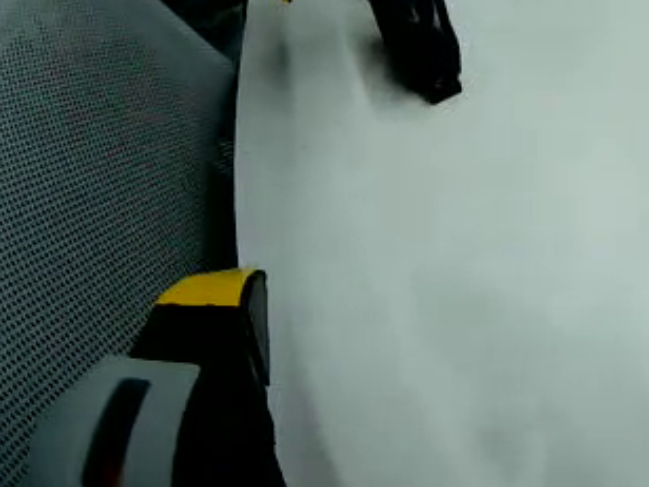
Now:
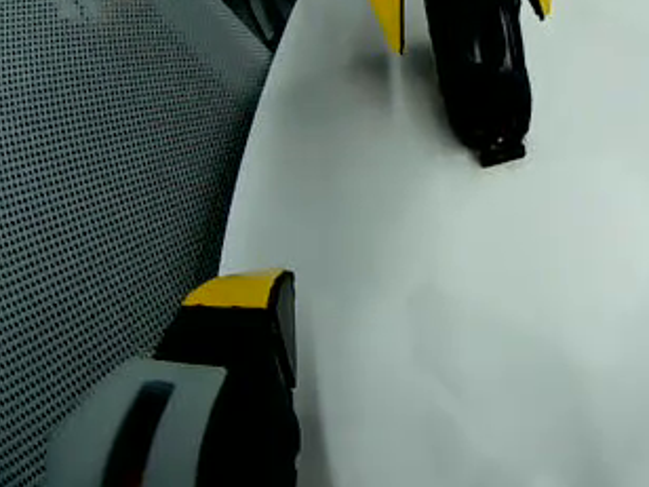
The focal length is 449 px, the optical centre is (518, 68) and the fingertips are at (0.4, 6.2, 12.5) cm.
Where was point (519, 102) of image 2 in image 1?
[450, 50]
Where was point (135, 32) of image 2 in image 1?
[118, 63]
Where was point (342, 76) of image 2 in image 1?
[303, 66]
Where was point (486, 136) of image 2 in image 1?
[429, 79]
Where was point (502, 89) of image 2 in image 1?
[436, 43]
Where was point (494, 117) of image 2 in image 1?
[432, 65]
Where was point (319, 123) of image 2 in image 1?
[291, 104]
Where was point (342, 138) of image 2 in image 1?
[312, 108]
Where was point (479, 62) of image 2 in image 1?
[417, 21]
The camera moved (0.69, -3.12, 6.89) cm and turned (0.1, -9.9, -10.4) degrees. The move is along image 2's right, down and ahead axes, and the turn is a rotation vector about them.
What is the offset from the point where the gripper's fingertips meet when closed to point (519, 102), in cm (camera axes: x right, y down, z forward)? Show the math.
Same point in image 1: (450, 50)
Lens distortion: small
With the camera's turn undone = (450, 50) rotated by (-0.1, 9.9, 10.4) degrees = (532, 46)
Parallax in y = 46 − 102 = -56 px
Pixels from centre = 46 − 68 = -22 px
Depth = (focal length × move down − pixels from centre × move ahead) ÷ parallax = (449 × (-3.12) − (-22) × 6.89) ÷ (-56) = (-1400.88 − (-151.58)) ÷ (-56) = -1249.3 ÷ (-56) = 22.3 cm
Right of the camera = (x − centre x) × depth ÷ focal length = (519 − 518) × 22.3 ÷ 449 = 0.0 cm
Down from the camera = (y − centre y) × depth ÷ focal length = (102 − 68) × 22.3 ÷ 449 = 1.7 cm
Offset = (right, down, depth) − fingertips = (0.0, 1.7, 22.3) − (0.4, 6.2, 12.5) = (-0.4, -4.5, 9.8) cm
Between the fingers? no
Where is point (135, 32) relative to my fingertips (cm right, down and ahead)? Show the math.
Same point in image 1: (118, 63)
Lens distortion: too large to triangulate
Depth ≈ 20.4 cm
Right of the camera ≈ -23.9 cm
Down from the camera ≈ -2.2 cm
Offset = (right, down, depth) − fingertips = (-23.9, -2.2, 20.4) − (0.4, 6.2, 12.5) = (-24.3, -8.4, 7.9) cm
Between the fingers? no
